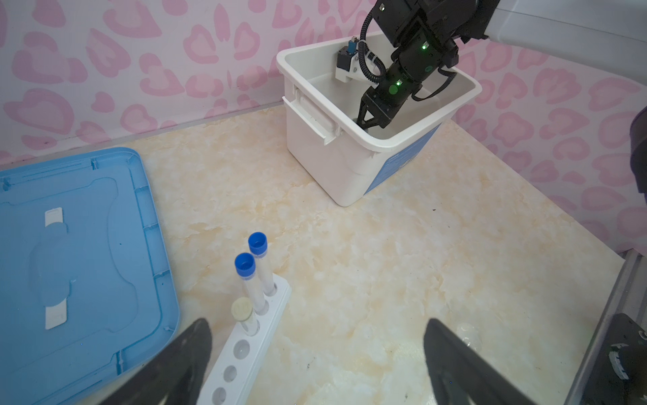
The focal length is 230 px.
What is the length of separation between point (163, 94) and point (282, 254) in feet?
1.240

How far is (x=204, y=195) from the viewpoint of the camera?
1.297ft

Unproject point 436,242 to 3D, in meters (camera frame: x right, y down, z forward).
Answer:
(0.230, 0.072, 0.426)

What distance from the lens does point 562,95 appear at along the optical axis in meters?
0.526

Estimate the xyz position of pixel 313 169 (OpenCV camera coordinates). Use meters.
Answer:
(-0.002, -0.059, 0.435)

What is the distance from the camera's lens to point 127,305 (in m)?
0.285

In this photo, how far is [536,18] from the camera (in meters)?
0.236

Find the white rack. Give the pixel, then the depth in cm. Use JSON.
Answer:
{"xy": [245, 350], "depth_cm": 25.4}

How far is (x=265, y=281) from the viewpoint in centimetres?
24.5

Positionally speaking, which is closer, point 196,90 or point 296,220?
point 296,220

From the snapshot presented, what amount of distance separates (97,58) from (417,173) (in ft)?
2.034

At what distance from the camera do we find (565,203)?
58.5 centimetres

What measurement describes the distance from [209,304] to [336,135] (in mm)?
275

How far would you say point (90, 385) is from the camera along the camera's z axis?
0.788 ft

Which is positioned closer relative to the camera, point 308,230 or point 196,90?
point 308,230

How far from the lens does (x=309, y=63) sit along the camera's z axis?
0.399 m

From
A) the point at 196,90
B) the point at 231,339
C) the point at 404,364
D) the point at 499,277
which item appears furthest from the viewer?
the point at 196,90

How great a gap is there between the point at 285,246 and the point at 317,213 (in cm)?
8.6
